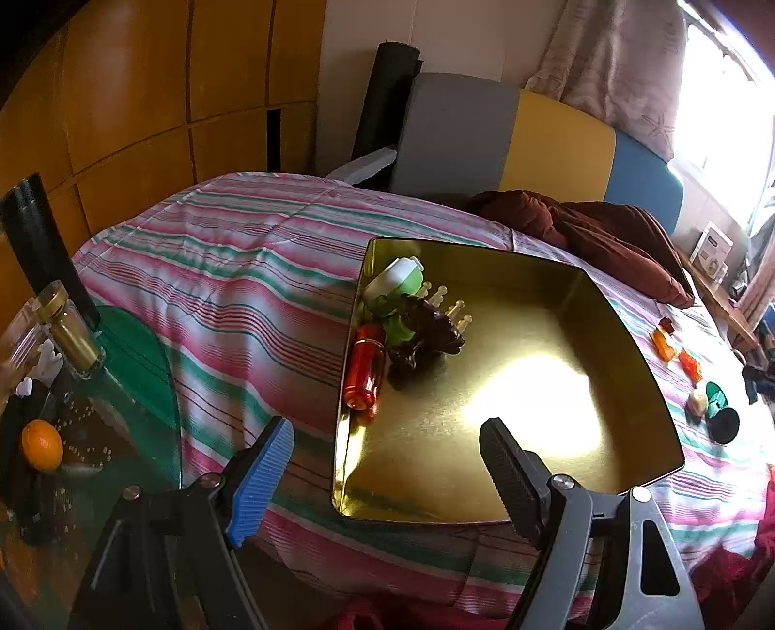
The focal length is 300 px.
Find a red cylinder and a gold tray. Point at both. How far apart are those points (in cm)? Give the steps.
Red cylinder: at (367, 355), depth: about 22.1 cm
Gold tray: at (550, 359), depth: about 27.4 cm
Difference across the image: about 18.5 cm
Depth difference = 27.4 - 22.1 = 5.3 cm
Total distance = sqrt(difference across the image^2 + depth difference^2) = sqrt(18.5^2 + 5.3^2) = 19.2 cm
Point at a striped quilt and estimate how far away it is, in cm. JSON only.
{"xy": [240, 270], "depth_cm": 32.1}
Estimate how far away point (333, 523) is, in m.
0.163
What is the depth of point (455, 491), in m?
0.183
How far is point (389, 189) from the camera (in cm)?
100.9
